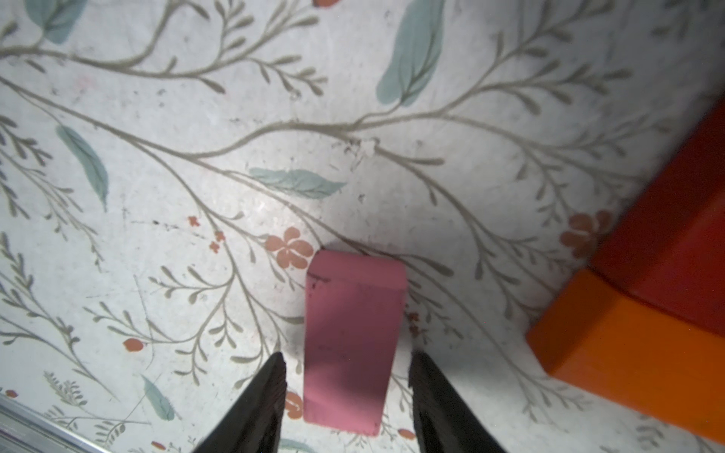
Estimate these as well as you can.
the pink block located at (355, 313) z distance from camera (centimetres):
7.2
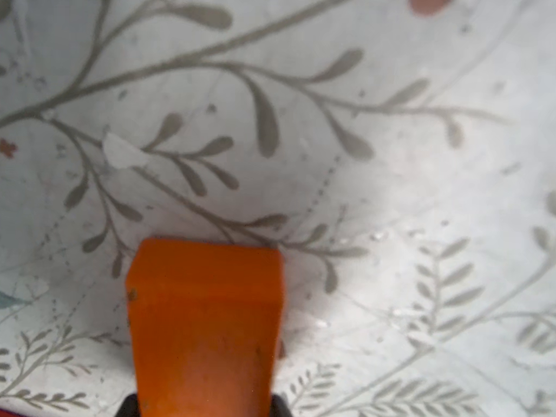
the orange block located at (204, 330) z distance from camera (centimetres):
6.9
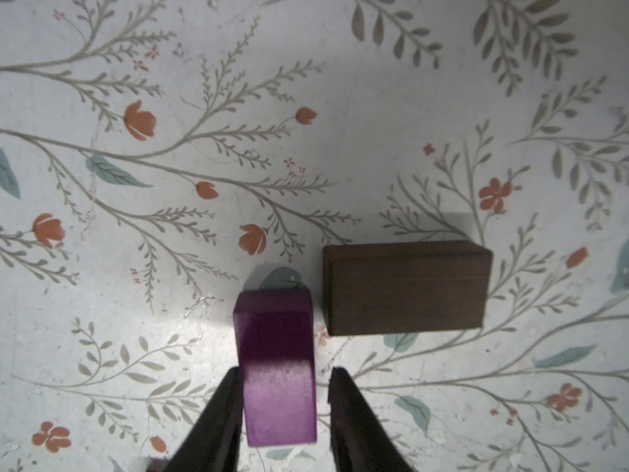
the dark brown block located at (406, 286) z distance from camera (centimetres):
10.0
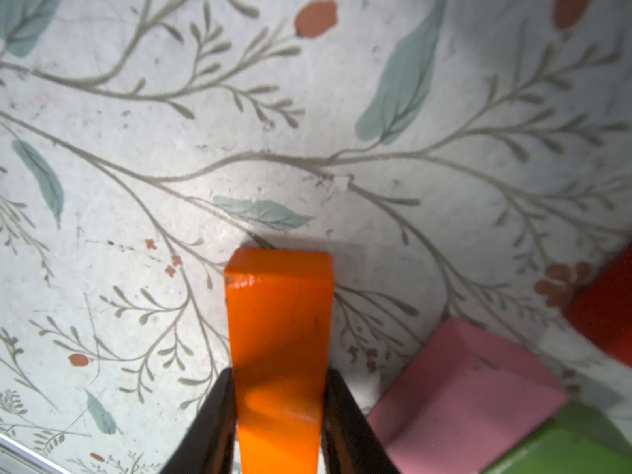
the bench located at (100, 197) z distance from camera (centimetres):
7.5
